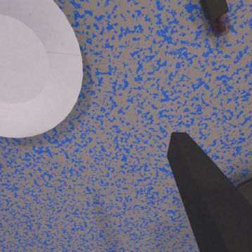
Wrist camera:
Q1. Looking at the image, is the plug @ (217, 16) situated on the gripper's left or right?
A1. Right.

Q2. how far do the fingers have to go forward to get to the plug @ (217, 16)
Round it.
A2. 10 centimeters.

